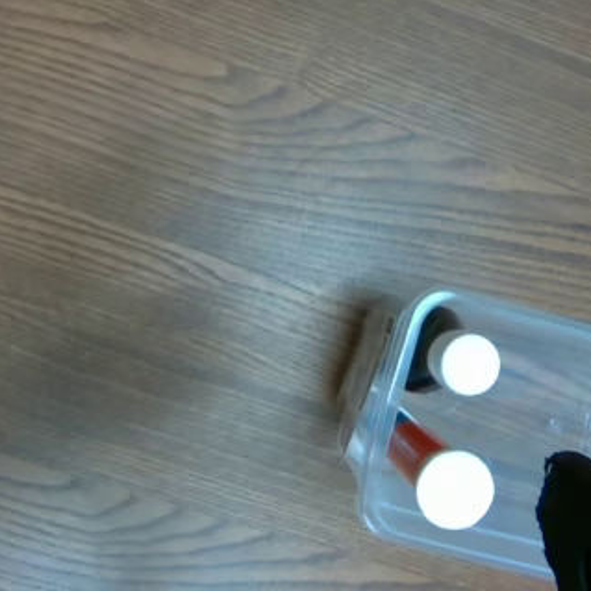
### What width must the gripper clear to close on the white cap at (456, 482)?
About 1.4 inches

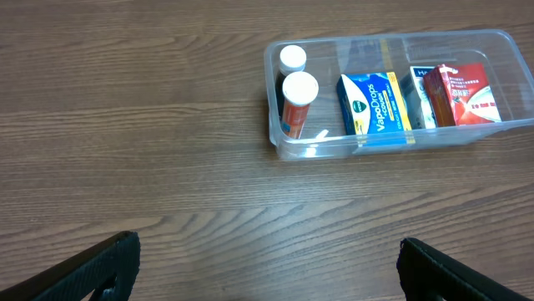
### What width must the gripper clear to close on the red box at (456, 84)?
About 3.0 inches

